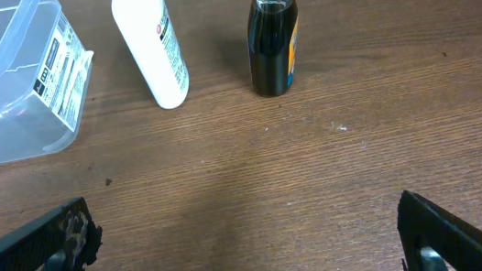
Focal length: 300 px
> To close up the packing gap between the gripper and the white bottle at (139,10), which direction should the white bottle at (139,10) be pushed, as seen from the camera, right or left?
right
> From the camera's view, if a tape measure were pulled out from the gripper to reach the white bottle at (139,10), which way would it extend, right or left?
left
